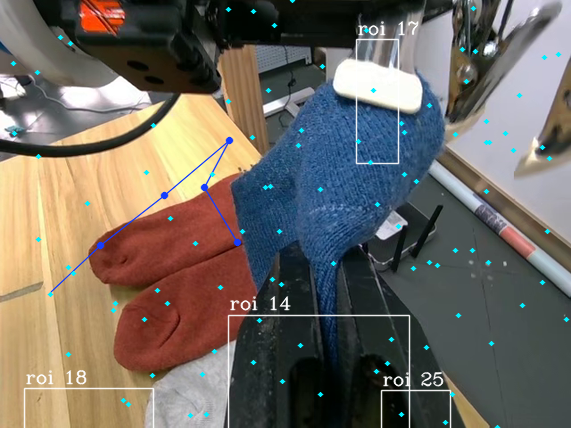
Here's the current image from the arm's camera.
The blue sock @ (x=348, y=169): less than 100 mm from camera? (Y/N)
Y.

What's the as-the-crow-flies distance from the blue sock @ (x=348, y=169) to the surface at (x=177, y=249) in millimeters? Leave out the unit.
267

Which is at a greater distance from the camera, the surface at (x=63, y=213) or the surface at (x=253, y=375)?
surface at (x=63, y=213)

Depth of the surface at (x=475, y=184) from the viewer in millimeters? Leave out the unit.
1131

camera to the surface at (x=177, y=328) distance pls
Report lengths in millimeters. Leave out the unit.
266

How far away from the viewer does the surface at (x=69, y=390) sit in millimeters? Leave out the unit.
261

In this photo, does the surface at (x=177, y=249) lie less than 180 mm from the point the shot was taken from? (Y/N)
N.

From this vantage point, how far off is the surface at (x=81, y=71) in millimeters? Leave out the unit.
124

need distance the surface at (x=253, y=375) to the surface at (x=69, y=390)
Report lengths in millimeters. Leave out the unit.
280

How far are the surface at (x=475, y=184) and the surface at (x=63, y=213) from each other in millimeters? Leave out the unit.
1150

